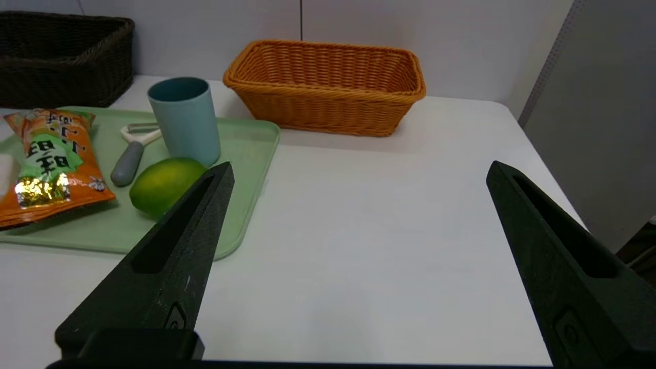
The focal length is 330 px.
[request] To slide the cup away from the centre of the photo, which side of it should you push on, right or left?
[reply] Right.
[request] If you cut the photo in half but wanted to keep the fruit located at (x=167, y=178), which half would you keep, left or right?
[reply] Left.
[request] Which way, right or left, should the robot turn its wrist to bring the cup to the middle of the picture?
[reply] Left.
